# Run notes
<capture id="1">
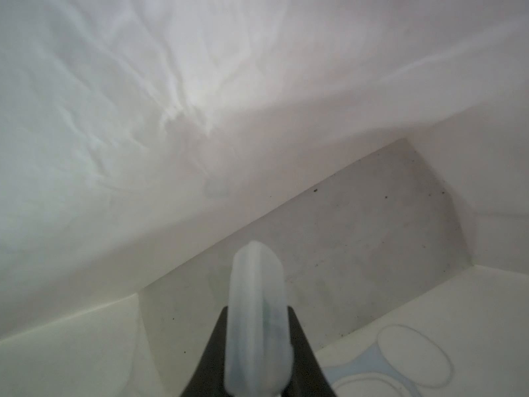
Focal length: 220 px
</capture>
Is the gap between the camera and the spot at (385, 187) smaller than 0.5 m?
Yes

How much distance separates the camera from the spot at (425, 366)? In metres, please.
The spot at (425, 366) sits 0.167 m from the camera.

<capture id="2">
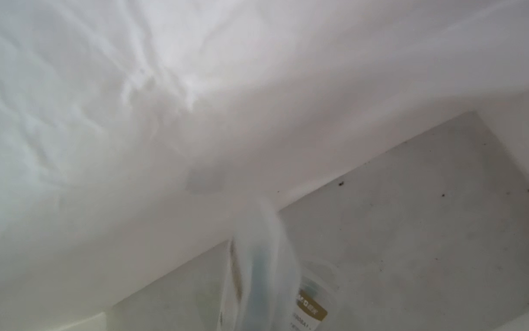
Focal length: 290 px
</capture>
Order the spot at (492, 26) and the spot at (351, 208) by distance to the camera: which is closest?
The nearer to the camera, of the spot at (492, 26) and the spot at (351, 208), is the spot at (492, 26).

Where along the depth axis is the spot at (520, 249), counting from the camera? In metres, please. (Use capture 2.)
The camera sees the spot at (520, 249) at a depth of 0.188 m.

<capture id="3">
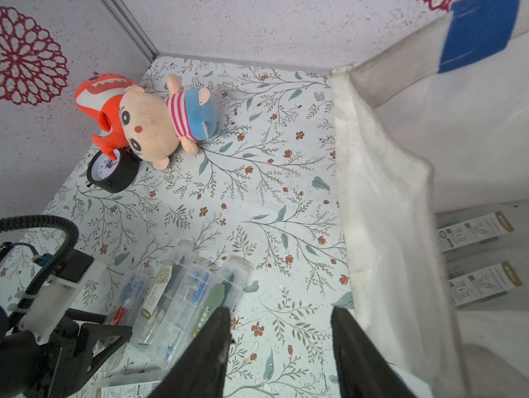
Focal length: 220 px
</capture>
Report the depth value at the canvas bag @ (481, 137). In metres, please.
Seen from the camera, the canvas bag @ (481, 137) lies at a depth of 0.194 m.

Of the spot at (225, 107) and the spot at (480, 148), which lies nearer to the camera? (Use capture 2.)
Between the spot at (225, 107) and the spot at (480, 148), the one closer to the camera is the spot at (225, 107).

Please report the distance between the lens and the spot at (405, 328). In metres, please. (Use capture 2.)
Seen from the camera, the spot at (405, 328) lies at a depth of 0.186 m.

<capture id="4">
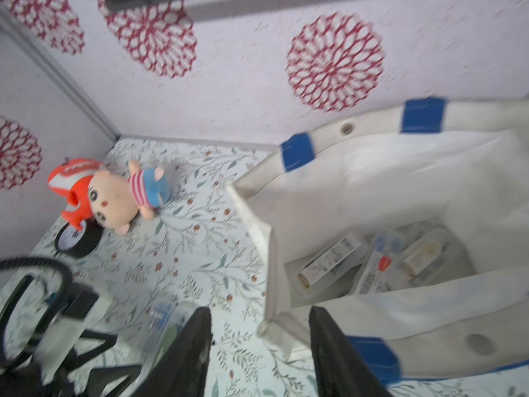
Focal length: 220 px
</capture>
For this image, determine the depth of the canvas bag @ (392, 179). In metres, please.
Seen from the camera, the canvas bag @ (392, 179) lies at a depth of 0.309 m.

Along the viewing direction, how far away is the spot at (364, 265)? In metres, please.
The spot at (364, 265) sits 0.348 m from the camera.

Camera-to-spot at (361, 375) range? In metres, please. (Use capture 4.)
Relative to the camera, the spot at (361, 375) sits at a depth of 0.063 m.

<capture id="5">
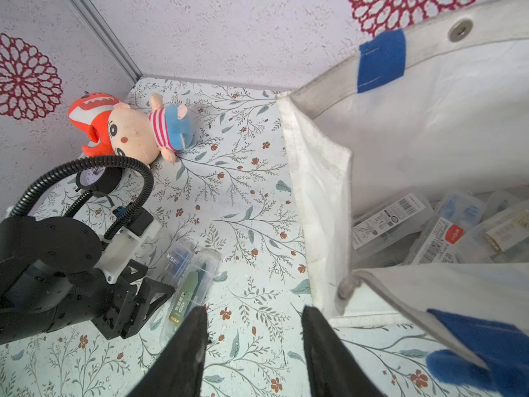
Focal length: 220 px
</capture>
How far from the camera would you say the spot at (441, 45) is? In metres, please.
From the lens, the spot at (441, 45) is about 0.185 m away.

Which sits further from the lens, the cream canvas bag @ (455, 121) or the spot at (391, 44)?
Comparing how far the spot at (391, 44) and the cream canvas bag @ (455, 121) are from the camera, the farther is the cream canvas bag @ (455, 121).

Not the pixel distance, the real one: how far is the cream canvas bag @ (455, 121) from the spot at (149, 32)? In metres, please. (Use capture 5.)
A straight line from the cream canvas bag @ (455, 121) to the spot at (149, 32) would be 0.690 m long.

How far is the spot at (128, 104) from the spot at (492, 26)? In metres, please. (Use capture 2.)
Measured in 3D, the distance from the spot at (128, 104) to the spot at (492, 26) is 0.095 m.

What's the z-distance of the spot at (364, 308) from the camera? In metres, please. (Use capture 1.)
The camera sees the spot at (364, 308) at a depth of 0.203 m.

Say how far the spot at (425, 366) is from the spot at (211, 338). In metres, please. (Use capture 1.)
The segment joining the spot at (425, 366) and the spot at (211, 338) has a length of 0.177 m.

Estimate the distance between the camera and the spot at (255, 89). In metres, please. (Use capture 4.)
The z-distance from the camera to the spot at (255, 89) is 0.491 m.

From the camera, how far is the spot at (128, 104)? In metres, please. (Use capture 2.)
From the look of it, the spot at (128, 104) is 0.075 m from the camera.

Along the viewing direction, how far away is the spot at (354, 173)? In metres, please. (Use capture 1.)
The scene depth at the spot at (354, 173) is 0.208 m.

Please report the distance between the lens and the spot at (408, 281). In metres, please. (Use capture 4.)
The camera sees the spot at (408, 281) at a depth of 0.326 m.

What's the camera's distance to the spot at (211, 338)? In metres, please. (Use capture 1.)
From the lens, the spot at (211, 338) is about 0.076 m away.

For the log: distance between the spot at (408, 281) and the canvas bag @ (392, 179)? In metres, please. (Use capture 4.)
In the real scene, the spot at (408, 281) and the canvas bag @ (392, 179) are separated by 0.142 m, point to point.

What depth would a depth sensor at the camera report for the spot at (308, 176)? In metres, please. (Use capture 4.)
From the look of it, the spot at (308, 176) is 0.282 m from the camera.

